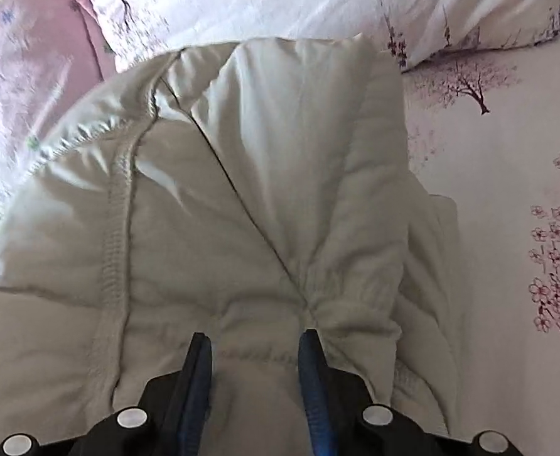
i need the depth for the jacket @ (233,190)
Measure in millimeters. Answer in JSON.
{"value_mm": 143}
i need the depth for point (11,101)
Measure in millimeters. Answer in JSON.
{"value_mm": 436}
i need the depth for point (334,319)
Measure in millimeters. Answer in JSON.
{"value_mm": 119}
